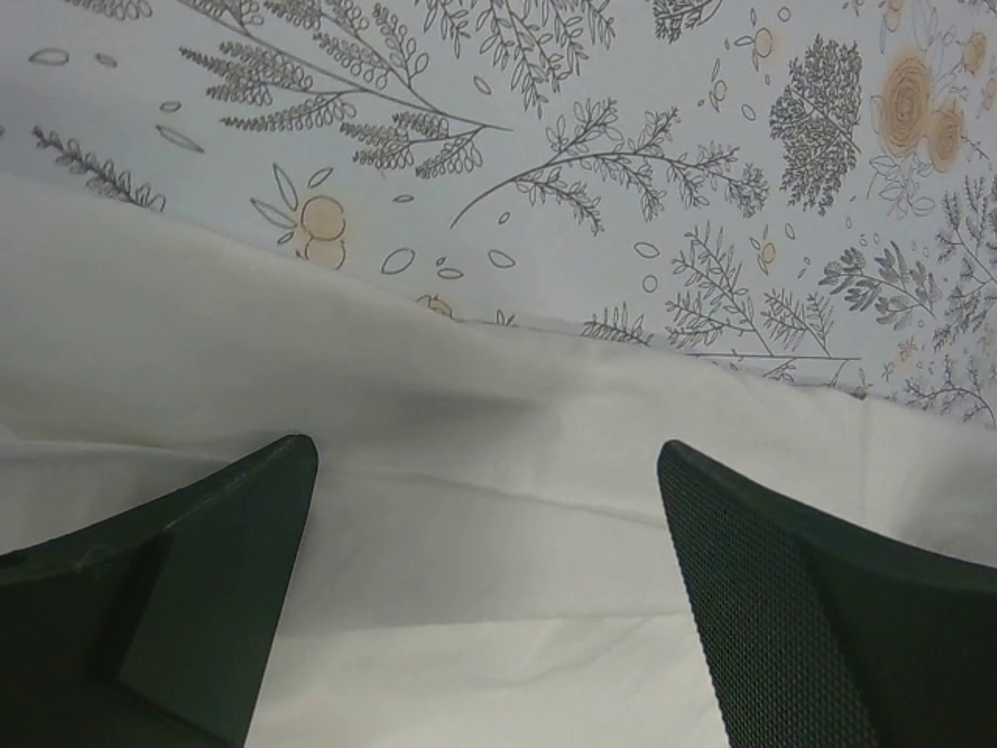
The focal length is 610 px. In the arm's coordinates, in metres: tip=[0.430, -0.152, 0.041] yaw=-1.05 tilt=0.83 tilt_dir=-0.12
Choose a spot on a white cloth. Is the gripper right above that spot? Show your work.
White cloth: pixel (486, 596)
Where the gripper would land: (433, 426)
Gap right in the image ≈ 0.016 m
Gap up in the image ≈ -0.057 m
Image right, in the arm's axes = (cos(yaw), sin(yaw)) = (cos(-1.05), sin(-1.05)) = (0.498, -0.867)
Image up, in the arm's axes = (-sin(yaw), cos(yaw)) = (0.867, 0.498)
Move = gap right × image right + gap up × image up = 0.016 × (0.498, -0.867) + (-0.057) × (0.867, 0.498) = (-0.041, -0.042) m
Target = tip + move = (0.430, -0.152) + (-0.041, -0.042) = (0.389, -0.194) m
Distance to move = √((-0.041)² + (-0.042)²) = 0.059 m
Lined up (within 0.02 m)? 0.059 ≥ 0.02, so no
